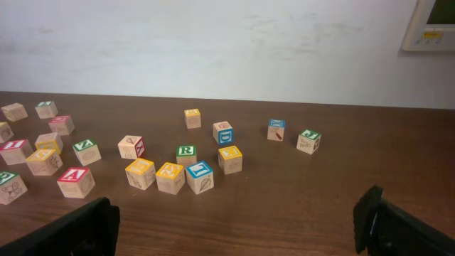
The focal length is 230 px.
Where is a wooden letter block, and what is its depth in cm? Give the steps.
Position in the image: (76, 181)
Endpoints: (64, 195), (89, 170)
Size in the image = sqrt((89 - 64)^2 + (195 - 170)^2) = 35 px
Actual size: about 4.8 cm
Depth = focal length * actual size / size in the image = 230 * 4.8 / 35 = 31.5 cm
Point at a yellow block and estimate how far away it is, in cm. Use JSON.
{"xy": [169, 170], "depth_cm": 33.4}
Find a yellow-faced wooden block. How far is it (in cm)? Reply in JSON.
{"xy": [45, 163], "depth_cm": 36.1}
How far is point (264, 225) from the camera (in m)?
0.29
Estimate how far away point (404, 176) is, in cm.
37.6
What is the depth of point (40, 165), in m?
0.36
